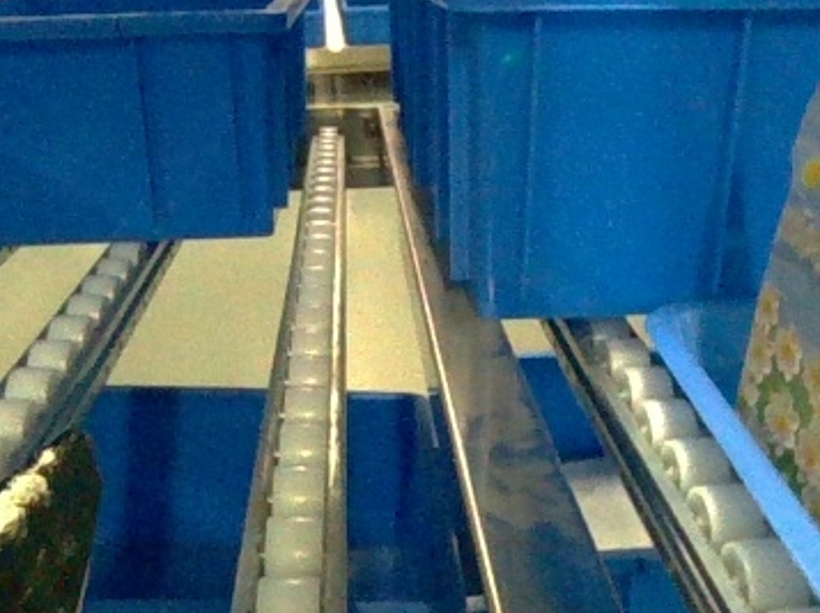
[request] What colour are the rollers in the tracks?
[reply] The rollers are whitish.
[request] Estimate how far the conveyor seen at column 306, row 437 sits to the left or right of the gripper tips.
[reply] 54 mm left
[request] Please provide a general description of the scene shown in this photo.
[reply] The photo shows a rack with several metal tracks fitted with pale rollers, running away from the camera. Large blue plastic bins rest on the upper level, and more blue surfaces are visible below. Parts of a dark object and a floral-patterned object appear at the left and right edges.
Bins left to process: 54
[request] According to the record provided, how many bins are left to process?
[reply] 54 bins
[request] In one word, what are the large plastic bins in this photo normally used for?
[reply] Storage
[request] Along the gripper's pointing direction, would the conveyor seen at column 306, row 437 lie beyond a 100 mm advance? (yes/no)
[reply] yes
